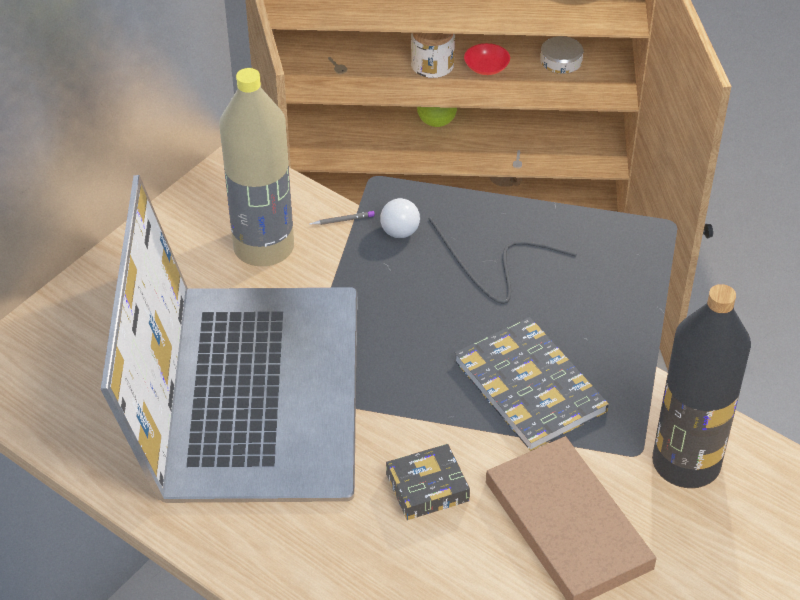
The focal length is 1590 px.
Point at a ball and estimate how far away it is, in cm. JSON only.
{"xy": [400, 218], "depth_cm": 225.4}
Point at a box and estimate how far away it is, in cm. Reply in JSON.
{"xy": [570, 521], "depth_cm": 192.8}
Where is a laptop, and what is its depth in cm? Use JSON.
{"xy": [229, 380], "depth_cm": 209.8}
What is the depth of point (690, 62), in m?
2.76
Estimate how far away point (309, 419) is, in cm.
205.4
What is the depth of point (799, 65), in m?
3.79
